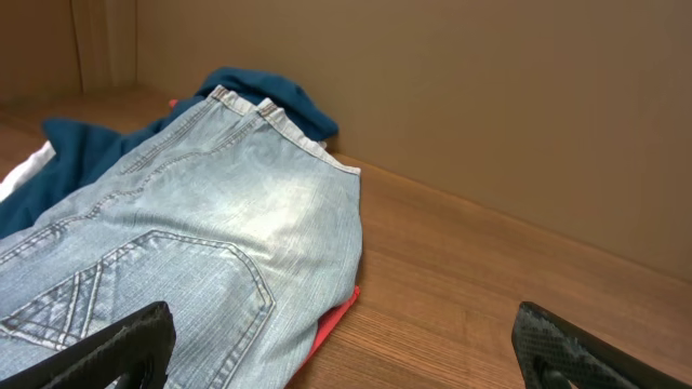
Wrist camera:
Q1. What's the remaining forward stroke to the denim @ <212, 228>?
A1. 17 cm

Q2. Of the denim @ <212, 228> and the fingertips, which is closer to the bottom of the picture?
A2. The fingertips

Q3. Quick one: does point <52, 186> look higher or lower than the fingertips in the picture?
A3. Higher

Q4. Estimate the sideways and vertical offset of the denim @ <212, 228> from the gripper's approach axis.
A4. Left by 11 cm, then down by 8 cm

